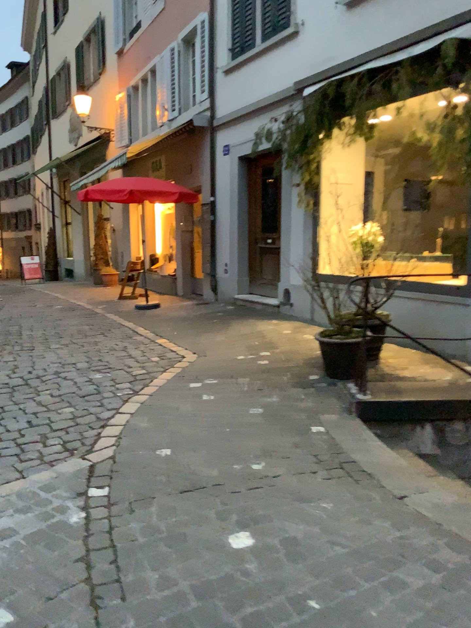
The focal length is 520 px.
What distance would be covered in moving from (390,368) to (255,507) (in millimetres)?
2514

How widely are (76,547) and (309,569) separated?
3.22 ft

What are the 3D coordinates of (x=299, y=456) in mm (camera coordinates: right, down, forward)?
(378, 870, 3031)

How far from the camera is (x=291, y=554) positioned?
2.12m

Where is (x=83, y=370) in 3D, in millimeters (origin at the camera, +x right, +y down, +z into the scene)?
(-1433, 601, 4930)

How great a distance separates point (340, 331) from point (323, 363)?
42 cm

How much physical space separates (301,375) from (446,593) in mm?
2863

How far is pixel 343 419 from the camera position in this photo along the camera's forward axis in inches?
144

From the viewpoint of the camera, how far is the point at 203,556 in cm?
213

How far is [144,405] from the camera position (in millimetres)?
3971

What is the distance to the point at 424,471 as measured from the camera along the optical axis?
2.97 metres

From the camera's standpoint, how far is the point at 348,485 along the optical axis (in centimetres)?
267

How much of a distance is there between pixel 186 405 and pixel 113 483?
1.24 m

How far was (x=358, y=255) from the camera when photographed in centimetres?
467

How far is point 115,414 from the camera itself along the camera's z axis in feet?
12.4

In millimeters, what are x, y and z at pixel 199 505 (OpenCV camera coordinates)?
(-173, 958, 2512)

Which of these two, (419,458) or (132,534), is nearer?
(132,534)

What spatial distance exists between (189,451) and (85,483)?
2.08 ft

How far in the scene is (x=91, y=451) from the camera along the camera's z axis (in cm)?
317
